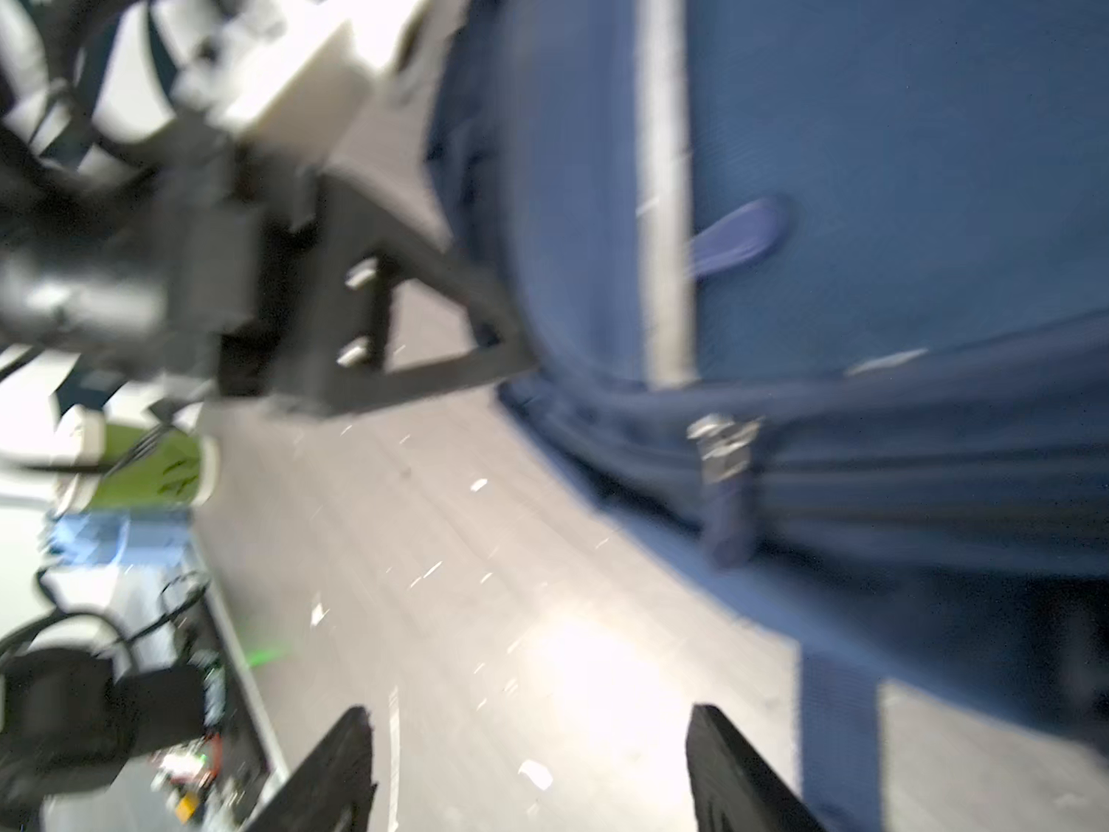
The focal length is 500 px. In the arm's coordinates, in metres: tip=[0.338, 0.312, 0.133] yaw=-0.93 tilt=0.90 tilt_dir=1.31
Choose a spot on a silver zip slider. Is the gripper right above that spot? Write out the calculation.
Silver zip slider: at (724, 438)
Where the gripper would land: (547, 728)
Offset right in the picture ≈ 0.025 m
Offset up in the picture ≈ 0.056 m
Picture right, in the arm's axes = (cos(yaw), sin(yaw)) = (cos(-0.93), sin(-0.93)) = (0.598, -0.802)
Picture up, in the arm's axes = (-sin(yaw), cos(yaw)) = (0.802, 0.598)
Move = offset right × picture right + offset up × picture up = 0.025 × (0.598, -0.802) + 0.056 × (0.802, 0.598) = (0.060, 0.013) m
New position = tip + move = (0.338, 0.312) + (0.060, 0.013) = (0.398, 0.325) m
Length of the move = √(0.060² + 0.013²) = 0.061 m
Lined up (within 0.02 m)? 0.061 ≥ 0.02, so no
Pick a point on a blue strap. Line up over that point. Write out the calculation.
Blue strap: at (842, 785)
Where the gripper would land: (547, 728)
Offset right in the picture ≈ 0.029 m
Offset up in the picture ≈ -0.039 m
Picture right, in the arm's axes = (cos(yaw), sin(yaw)) = (cos(-0.93), sin(-0.93)) = (0.598, -0.802)
Picture up, in the arm's axes = (-sin(yaw), cos(yaw)) = (0.802, 0.598)
Move = offset right × picture right + offset up × picture up = 0.029 × (0.598, -0.802) + (-0.039) × (0.802, 0.598) = (-0.014, -0.047) m
New position = tip + move = (0.338, 0.312) + (-0.014, -0.047) = (0.324, 0.265) m
Length of the move = √((-0.014)² + (-0.047)²) = 0.049 m
Lined up already (within 0.02 m)? 0.049 ≥ 0.02, so no
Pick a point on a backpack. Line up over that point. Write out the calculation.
Backpack: at (911, 401)
Where the gripper would land: (547, 728)
Offset right in the picture ≈ 0.062 m
Offset up in the picture ≈ 0.058 m
Picture right, in the arm's axes = (cos(yaw), sin(yaw)) = (cos(-0.93), sin(-0.93)) = (0.598, -0.802)
Picture up, in the arm's axes = (-sin(yaw), cos(yaw)) = (0.802, 0.598)
Move = offset right × picture right + offset up × picture up = 0.062 × (0.598, -0.802) + 0.058 × (0.802, 0.598) = (0.084, -0.015) m
New position = tip + move = (0.338, 0.312) + (0.084, -0.015) = (0.422, 0.297) m
Length of the move = √(0.084² + (-0.015)²) = 0.085 m
Lined up already (within 0.02 m)? 0.085 ≥ 0.02, so no
